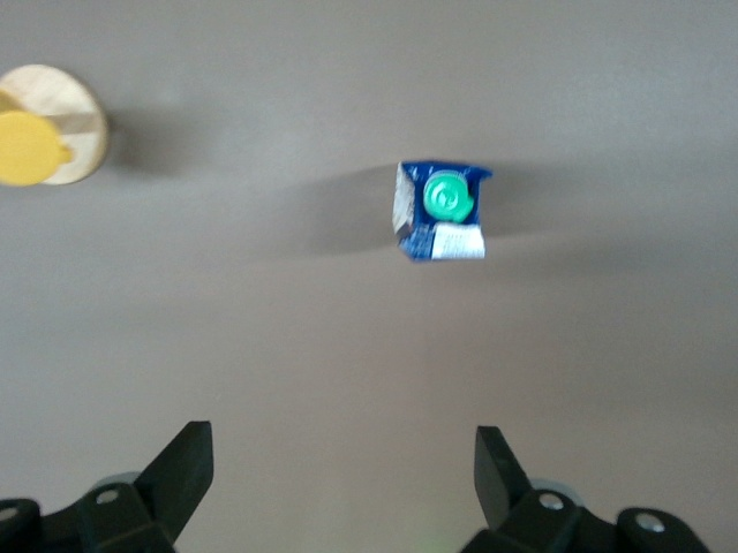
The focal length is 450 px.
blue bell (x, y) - Not in frame.
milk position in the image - [441, 211]
